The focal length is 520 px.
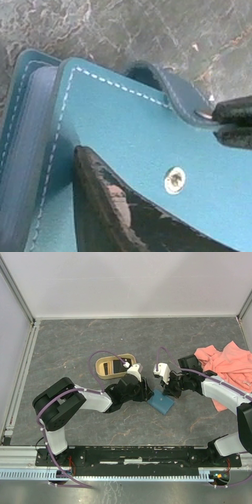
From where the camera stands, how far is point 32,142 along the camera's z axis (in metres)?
0.154

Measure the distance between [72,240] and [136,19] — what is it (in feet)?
0.300

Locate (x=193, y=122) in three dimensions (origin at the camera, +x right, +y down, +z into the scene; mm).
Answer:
(20, -1, 169)

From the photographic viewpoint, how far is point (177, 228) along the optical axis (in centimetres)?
9.5

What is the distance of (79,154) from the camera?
13.9 cm

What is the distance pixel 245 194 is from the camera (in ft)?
0.660

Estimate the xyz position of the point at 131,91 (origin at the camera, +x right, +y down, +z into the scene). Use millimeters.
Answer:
(1, -11, 162)

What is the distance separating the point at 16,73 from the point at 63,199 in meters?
0.044

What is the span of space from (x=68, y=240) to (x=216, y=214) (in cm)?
6.1

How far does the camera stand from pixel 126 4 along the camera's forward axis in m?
0.201

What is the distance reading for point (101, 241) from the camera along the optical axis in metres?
0.097

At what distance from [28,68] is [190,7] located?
0.090 metres

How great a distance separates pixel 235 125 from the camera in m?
0.160

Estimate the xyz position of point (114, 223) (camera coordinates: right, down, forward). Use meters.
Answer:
(-0.002, 0.017, 0.094)

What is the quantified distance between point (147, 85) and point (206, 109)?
21 millimetres

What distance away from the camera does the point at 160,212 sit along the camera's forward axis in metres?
0.102

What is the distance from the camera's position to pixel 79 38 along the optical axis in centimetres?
18.6
